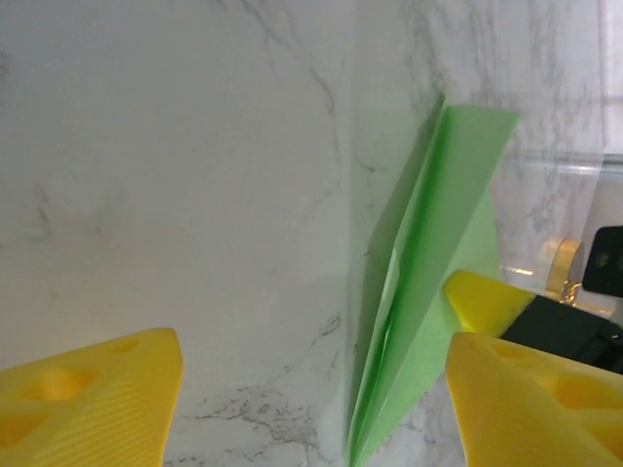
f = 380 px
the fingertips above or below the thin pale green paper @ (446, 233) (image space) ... Below.
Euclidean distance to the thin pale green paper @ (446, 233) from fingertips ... 12.8 cm.
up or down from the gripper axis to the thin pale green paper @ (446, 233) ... Down.
